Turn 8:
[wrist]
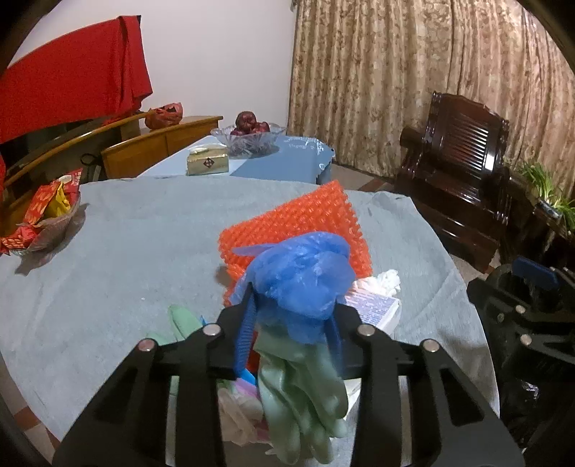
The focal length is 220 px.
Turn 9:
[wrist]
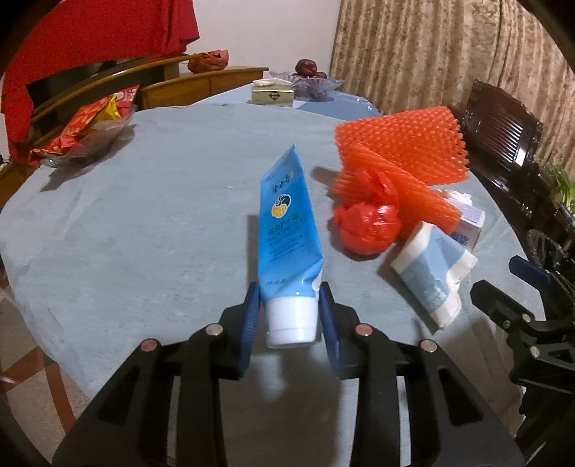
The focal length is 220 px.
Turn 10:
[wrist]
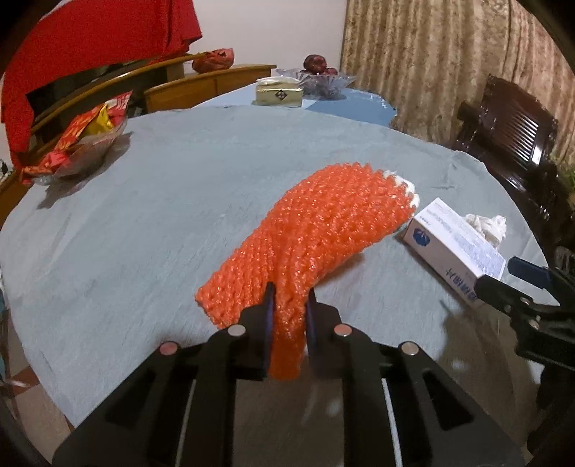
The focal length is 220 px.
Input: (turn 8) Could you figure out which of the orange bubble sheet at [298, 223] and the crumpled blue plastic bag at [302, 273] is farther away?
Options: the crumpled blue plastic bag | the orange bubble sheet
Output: the orange bubble sheet
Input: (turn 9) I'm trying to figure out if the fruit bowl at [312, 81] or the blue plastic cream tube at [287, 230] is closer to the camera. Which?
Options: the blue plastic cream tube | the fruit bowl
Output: the blue plastic cream tube
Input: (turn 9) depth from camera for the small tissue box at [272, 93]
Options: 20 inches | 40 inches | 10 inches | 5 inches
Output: 20 inches
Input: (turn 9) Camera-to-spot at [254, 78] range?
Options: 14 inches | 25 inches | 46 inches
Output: 46 inches
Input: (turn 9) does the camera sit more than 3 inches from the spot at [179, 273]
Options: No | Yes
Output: Yes
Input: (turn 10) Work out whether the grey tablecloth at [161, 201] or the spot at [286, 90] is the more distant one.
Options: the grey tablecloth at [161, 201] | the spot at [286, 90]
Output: the spot at [286, 90]
